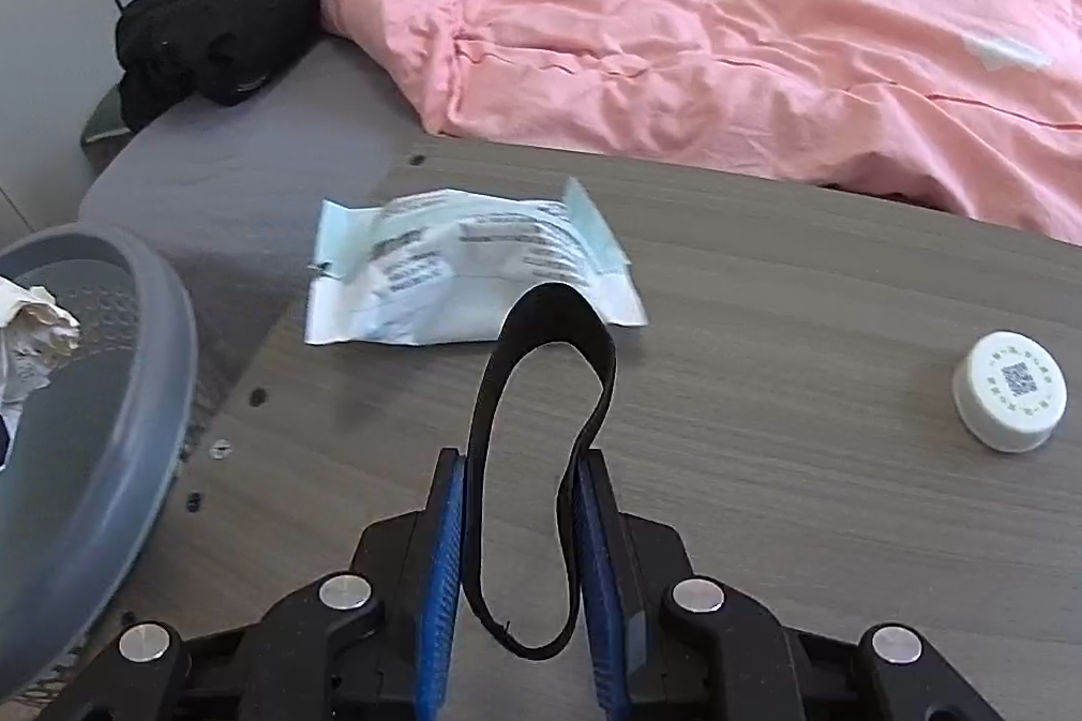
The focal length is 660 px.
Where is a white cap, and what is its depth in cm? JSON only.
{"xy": [1010, 391], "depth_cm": 15.9}
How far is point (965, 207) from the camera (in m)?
0.35
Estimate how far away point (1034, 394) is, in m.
0.16
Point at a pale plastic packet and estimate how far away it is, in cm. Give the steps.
Location: (415, 270)
Edge pixels: (318, 276), (623, 252)
Apparent span = √((623 − 318)² + (276 − 252)²) = 306 px
Physical span ≈ 10.4 cm
Distance from the camera = focal length × physical span / apparent span = 660 × 10.4 / 306 = 22.4 cm
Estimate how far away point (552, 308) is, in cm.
13.4
